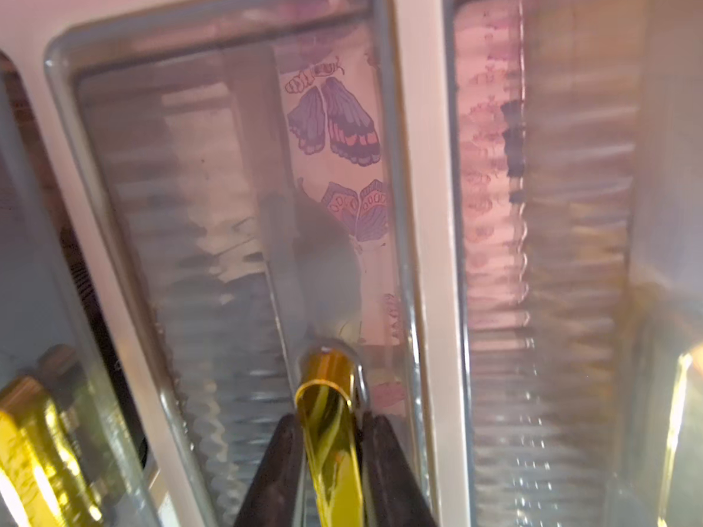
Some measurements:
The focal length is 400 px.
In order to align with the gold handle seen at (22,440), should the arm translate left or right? left
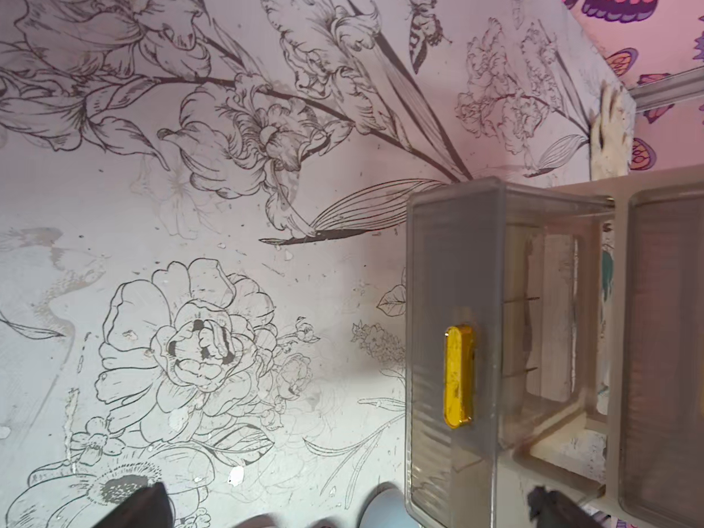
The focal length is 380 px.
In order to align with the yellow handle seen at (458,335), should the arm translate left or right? right
